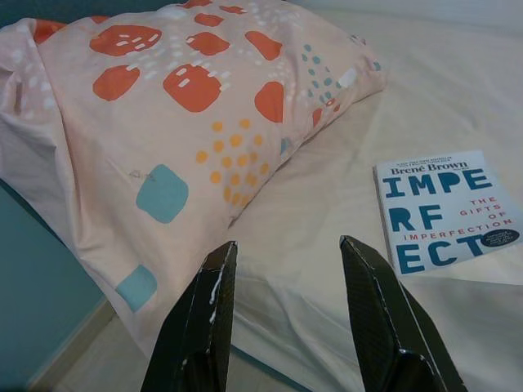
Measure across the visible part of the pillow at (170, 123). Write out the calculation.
Real size ~ 33.6 cm
Edge pixels: (54, 22), (253, 195)
Size in pixels = sqrt((253 - 54)**2 + (195 - 22)**2) = 264 px
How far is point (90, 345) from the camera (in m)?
0.785
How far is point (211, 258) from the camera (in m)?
0.099
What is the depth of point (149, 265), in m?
0.322
